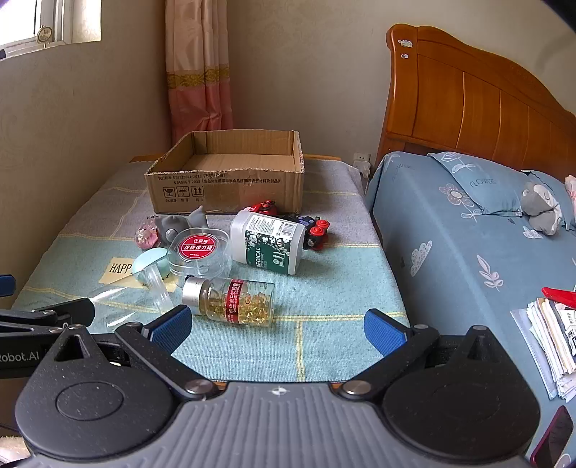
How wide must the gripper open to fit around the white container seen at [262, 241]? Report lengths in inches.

Approx. 3.4 in

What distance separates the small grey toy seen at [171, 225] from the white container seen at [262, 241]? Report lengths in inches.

Approx. 5.1 in

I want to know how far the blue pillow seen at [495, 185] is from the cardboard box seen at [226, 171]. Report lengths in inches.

Approx. 37.5 in

